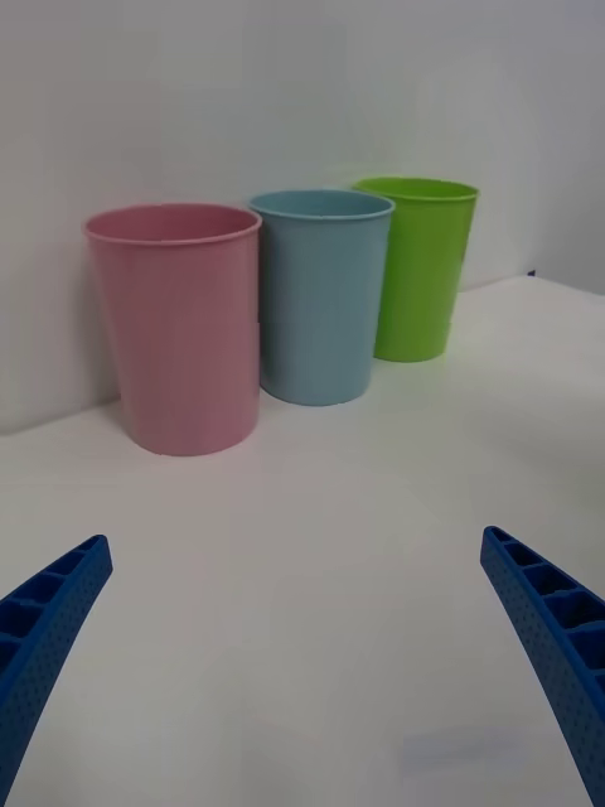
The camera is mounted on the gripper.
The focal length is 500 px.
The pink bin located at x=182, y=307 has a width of 14.5 cm.
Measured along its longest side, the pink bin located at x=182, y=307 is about 27.1 cm.
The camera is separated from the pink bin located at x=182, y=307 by 43.7 cm.
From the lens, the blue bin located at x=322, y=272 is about 52.1 cm away.
